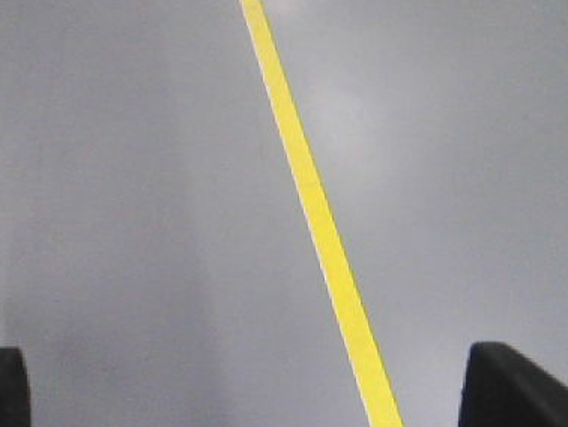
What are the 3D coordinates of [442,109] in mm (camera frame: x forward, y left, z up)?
(1692, -356, 236)

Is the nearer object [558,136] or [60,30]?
[558,136]

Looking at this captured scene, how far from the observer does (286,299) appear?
1.36 m

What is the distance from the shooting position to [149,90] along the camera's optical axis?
68.45 inches

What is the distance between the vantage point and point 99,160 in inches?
62.71

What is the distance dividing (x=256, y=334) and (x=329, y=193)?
1.192 feet

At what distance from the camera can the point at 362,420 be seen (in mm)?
1214

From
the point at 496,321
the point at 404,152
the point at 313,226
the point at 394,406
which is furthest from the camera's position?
the point at 404,152

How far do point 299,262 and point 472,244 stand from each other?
333 millimetres

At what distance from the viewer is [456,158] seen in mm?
1591

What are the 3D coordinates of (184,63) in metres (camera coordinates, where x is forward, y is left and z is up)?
(1.801, 0.244, 0.365)

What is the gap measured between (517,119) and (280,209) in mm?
583

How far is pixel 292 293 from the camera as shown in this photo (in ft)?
4.50

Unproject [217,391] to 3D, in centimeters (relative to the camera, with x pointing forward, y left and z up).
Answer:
(124.4, 11.2, -29.8)

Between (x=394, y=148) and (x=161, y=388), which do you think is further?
(x=394, y=148)

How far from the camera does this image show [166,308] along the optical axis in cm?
134.7

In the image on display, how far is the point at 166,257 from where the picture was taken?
4.664 feet

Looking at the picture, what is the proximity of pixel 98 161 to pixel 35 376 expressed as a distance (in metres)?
0.69

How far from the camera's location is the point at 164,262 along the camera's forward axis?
1416 millimetres

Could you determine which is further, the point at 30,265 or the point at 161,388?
the point at 30,265

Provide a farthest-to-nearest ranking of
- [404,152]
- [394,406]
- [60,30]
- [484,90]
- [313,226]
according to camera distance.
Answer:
1. [60,30]
2. [484,90]
3. [404,152]
4. [313,226]
5. [394,406]

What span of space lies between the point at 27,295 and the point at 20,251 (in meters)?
0.11

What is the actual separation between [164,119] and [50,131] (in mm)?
257
